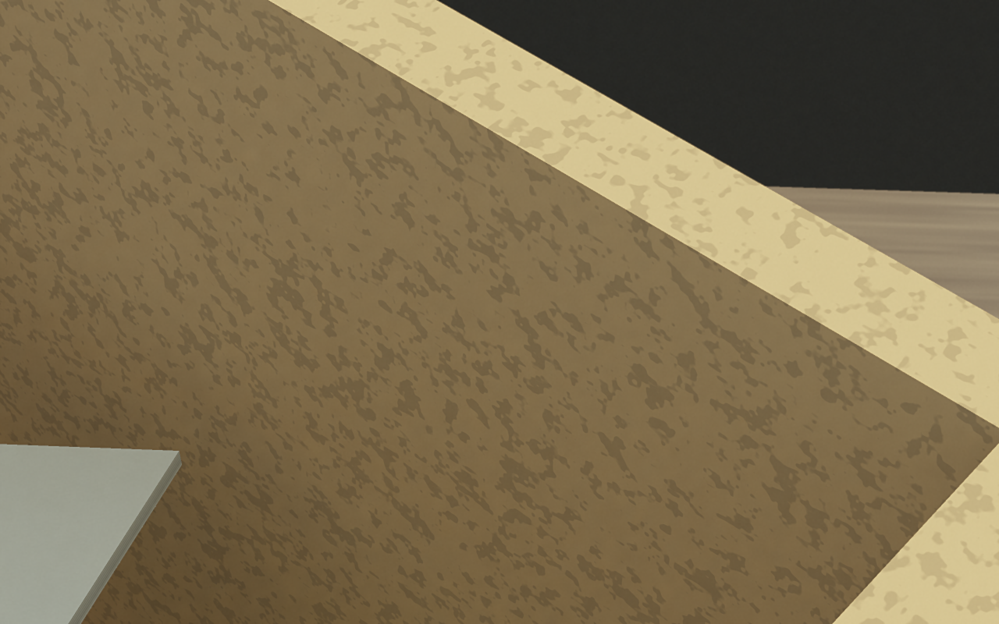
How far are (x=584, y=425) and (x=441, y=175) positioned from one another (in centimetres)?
3.8

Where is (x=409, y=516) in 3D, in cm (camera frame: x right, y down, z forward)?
(-1.3, 3.0, 42.0)

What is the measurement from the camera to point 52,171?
1.409 ft

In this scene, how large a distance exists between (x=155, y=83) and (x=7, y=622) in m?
0.076

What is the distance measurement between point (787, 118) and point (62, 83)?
2.432 ft

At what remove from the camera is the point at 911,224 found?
648 mm

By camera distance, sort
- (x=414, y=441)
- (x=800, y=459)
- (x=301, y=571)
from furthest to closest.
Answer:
(x=301, y=571), (x=414, y=441), (x=800, y=459)

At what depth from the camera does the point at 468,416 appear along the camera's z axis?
0.392 metres

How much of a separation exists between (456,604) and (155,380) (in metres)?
0.061

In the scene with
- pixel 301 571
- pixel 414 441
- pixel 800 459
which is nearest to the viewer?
pixel 800 459

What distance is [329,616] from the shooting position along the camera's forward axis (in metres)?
0.456

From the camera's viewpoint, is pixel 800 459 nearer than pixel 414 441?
Yes

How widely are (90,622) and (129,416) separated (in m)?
0.073

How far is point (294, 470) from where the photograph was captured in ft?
1.426

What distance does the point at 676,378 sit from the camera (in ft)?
1.164

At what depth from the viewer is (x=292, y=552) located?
0.451 m

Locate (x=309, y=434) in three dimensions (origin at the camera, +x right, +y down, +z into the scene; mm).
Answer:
(-28, 18, 425)

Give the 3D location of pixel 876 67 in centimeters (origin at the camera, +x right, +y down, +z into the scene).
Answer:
(14.4, -9.3, 111.0)

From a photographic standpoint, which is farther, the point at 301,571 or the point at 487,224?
the point at 301,571

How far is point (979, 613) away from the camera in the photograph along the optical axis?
30.3cm

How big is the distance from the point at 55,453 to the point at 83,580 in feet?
0.117

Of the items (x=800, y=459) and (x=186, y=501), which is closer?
(x=800, y=459)

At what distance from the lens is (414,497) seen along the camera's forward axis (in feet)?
1.363
